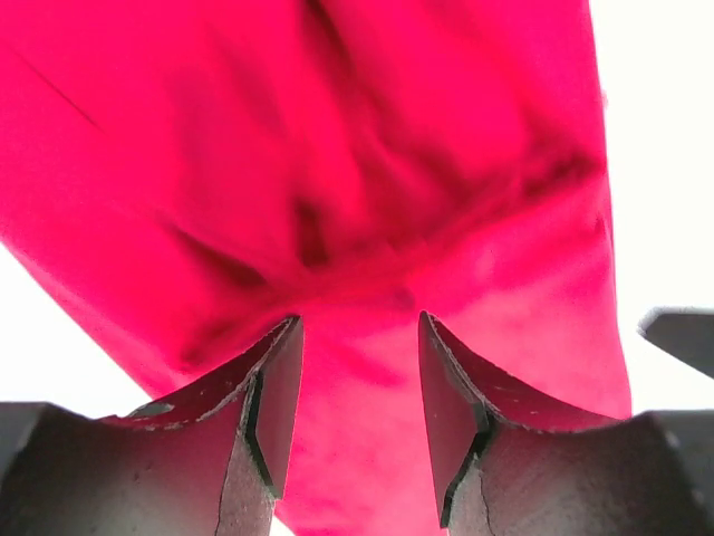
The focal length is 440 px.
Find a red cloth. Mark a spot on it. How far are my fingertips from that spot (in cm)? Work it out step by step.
Where the fingertips would meet: pixel (358, 324), depth ≈ 14.9 cm
Red cloth: pixel (221, 166), depth ≈ 13.6 cm
Ahead = object depth - fingertip depth = 13.6 - 14.9 = -1.3 cm
Right of the fingertips ≈ -4.3 cm
Down from the fingertips ≈ -5.1 cm
Total distance = √(ahead² + right² + down²) = √((-1.3)² + (-4.3)² + (-5.1)²) = 6.8 cm
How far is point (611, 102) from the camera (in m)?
0.177
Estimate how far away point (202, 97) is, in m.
0.129
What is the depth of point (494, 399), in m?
0.078
